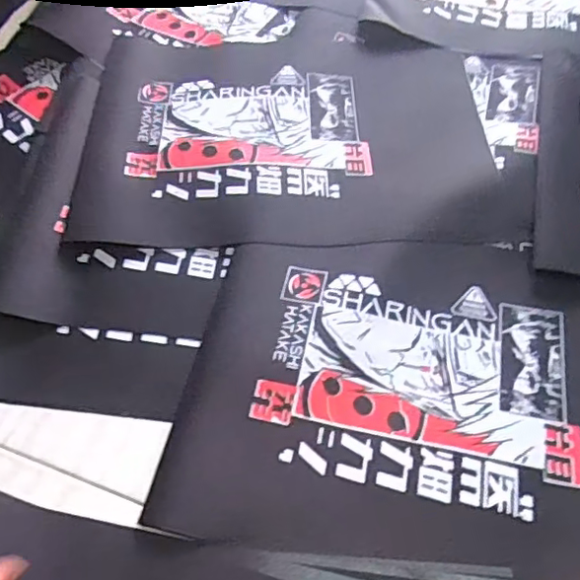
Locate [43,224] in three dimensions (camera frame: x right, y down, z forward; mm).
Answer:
(-284, -76, 684)

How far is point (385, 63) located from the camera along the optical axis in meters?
0.842

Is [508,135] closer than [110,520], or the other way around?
[110,520]

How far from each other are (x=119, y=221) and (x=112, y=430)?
0.248 metres

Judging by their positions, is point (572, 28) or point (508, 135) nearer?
point (508, 135)

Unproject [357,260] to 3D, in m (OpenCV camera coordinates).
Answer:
(0.074, -0.032, 0.648)

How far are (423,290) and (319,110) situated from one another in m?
0.298

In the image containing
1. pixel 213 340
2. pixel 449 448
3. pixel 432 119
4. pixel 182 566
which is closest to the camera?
pixel 182 566

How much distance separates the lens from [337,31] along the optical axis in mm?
873

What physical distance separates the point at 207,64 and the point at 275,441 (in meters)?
0.557

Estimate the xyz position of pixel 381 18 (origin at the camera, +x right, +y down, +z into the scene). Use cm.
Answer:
(13.8, -41.0, 89.4)

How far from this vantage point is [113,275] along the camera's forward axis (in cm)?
65.0

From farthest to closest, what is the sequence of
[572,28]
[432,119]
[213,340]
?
[572,28], [432,119], [213,340]

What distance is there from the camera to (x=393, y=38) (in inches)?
34.39

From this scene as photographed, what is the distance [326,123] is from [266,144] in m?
0.090

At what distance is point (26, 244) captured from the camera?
66.9 cm

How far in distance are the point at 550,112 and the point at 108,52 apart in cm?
61.2

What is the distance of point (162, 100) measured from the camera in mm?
796

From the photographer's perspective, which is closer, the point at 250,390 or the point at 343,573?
the point at 343,573

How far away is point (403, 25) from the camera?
889 millimetres

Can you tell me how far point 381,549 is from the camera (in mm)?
504

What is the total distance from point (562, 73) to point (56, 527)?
80.9cm

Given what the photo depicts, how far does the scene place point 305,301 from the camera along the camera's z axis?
0.617 metres
